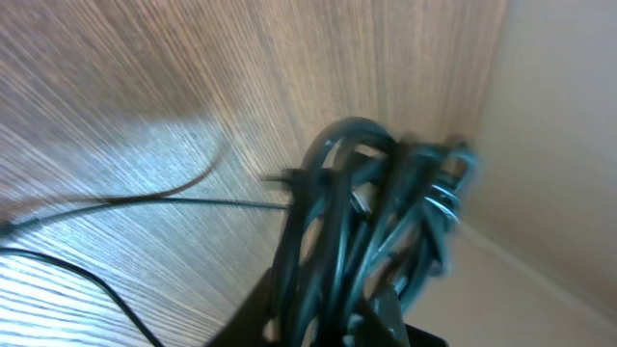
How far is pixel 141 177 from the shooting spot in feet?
0.65

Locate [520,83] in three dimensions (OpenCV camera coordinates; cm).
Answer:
(30.3, -13.1, 44.5)

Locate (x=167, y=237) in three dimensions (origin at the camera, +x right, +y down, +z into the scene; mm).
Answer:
(-108, 48, 236)

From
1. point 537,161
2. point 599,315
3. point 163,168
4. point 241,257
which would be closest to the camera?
point 163,168

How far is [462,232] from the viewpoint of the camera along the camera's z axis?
781mm

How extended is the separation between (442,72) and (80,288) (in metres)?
0.41

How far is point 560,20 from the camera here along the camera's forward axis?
0.36 m

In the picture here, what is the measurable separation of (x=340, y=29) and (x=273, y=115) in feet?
0.27

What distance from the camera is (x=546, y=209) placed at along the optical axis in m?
0.56

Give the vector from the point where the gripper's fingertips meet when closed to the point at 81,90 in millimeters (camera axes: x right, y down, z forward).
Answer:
(-111, -75, 57)

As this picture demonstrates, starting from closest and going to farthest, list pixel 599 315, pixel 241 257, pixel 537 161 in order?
pixel 241 257 < pixel 537 161 < pixel 599 315

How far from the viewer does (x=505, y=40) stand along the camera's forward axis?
42.0 cm

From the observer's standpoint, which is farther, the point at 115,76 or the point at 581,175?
the point at 581,175

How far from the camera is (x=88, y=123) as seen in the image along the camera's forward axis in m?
0.16

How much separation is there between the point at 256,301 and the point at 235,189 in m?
0.19

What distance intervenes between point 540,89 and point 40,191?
547 millimetres

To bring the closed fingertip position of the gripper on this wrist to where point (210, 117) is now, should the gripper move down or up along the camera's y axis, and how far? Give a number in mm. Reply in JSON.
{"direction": "up", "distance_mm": 72}

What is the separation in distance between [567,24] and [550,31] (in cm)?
1.7

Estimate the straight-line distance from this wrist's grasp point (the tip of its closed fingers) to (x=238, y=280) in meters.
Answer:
0.26

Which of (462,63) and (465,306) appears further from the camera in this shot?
(465,306)

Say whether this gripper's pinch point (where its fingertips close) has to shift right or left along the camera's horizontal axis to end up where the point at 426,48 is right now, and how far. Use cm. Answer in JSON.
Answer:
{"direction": "right", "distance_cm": 12.3}

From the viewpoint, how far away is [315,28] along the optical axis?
8.73 inches

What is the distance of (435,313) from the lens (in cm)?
69.7

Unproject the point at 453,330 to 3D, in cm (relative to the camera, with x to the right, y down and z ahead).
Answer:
(31.3, 33.7, 67.2)

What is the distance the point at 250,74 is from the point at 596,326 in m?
0.83

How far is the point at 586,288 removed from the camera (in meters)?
0.62

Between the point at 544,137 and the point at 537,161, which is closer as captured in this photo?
the point at 544,137
